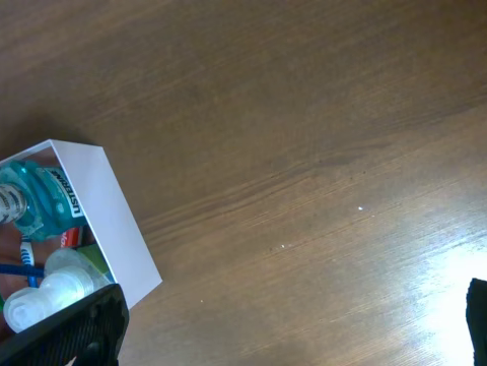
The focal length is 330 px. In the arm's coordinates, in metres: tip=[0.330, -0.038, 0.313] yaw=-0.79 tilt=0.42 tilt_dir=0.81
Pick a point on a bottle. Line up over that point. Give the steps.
Bottle: at (28, 198)
Spot straight below the gripper: (288, 207)
Offset right in the image ≈ -0.226 m
Offset up in the image ≈ 0.017 m
Image right, in the arm's axes = (cos(yaw), sin(yaw)) = (cos(-0.79), sin(-0.79)) = (0.704, -0.710)
Image up, in the arm's axes = (-sin(yaw), cos(yaw)) = (0.710, 0.704)
Move = offset right × image right + offset up × image up = -0.226 × (0.704, -0.710) + 0.017 × (0.710, 0.704) = (-0.147, 0.172) m
Goal = tip + move = (0.330, -0.038) + (-0.147, 0.172) = (0.183, 0.134) m
Length of the move = √((-0.147)² + 0.172²) = 0.226 m
Lined up to begin with (within 0.02 m)? 0.226 ≥ 0.02, so no
